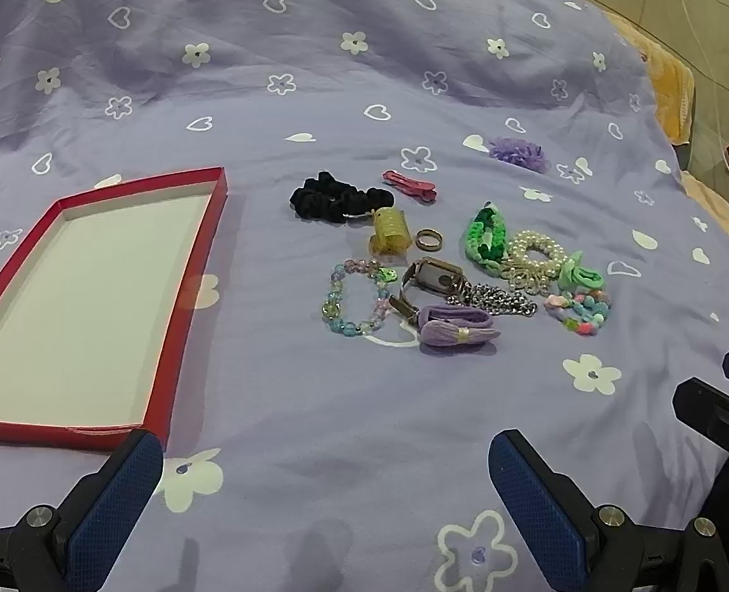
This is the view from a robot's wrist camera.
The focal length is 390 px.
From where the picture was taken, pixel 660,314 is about 0.274 m away.
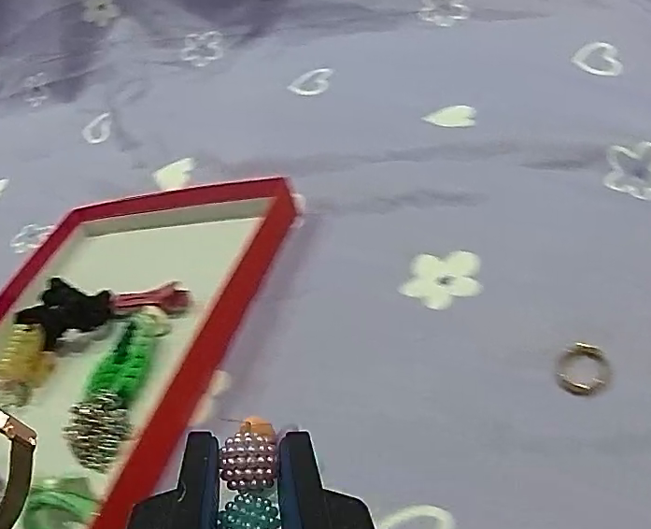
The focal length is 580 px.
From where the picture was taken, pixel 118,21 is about 0.562 m away.
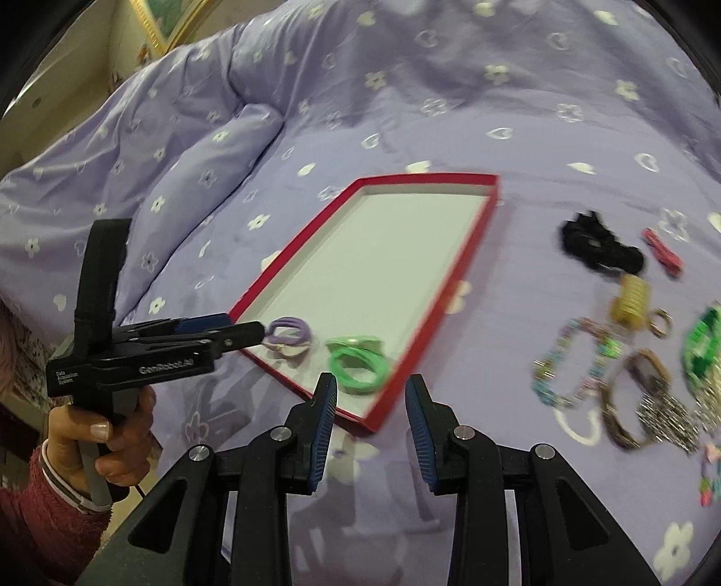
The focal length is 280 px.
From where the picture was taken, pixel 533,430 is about 0.130 m away.
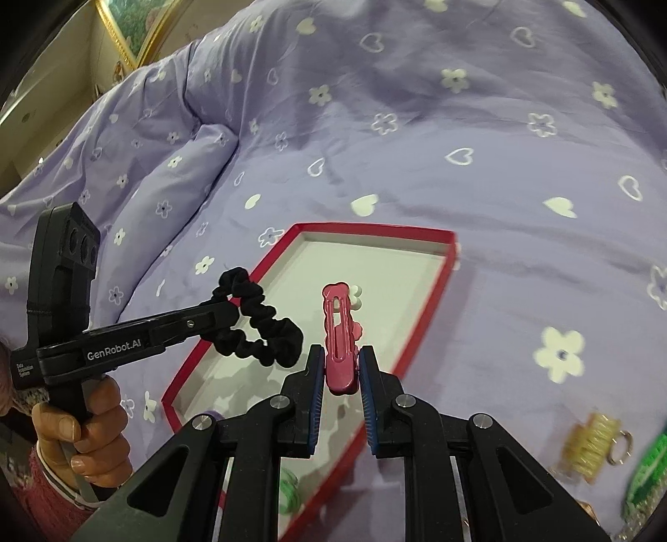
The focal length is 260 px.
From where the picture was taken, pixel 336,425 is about 0.166 m away.
